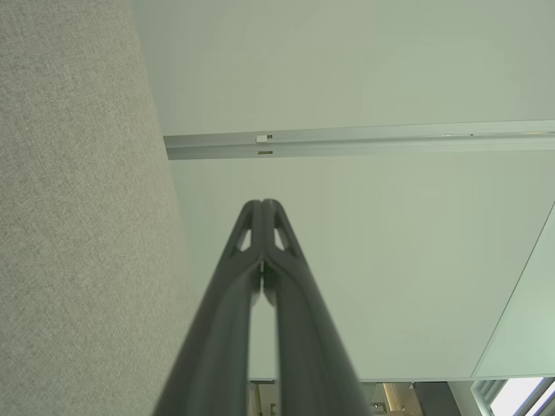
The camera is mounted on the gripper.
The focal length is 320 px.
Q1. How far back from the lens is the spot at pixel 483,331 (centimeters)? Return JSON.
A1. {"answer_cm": 106.2}

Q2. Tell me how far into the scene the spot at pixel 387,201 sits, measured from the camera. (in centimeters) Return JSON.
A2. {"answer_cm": 80.3}

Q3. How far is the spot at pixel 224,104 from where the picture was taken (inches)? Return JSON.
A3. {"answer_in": 26.6}

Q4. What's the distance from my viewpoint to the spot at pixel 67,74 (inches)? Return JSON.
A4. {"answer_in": 7.9}

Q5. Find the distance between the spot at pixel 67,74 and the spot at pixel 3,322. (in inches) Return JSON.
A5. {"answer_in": 6.3}

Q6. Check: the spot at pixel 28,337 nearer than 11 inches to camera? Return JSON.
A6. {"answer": true}

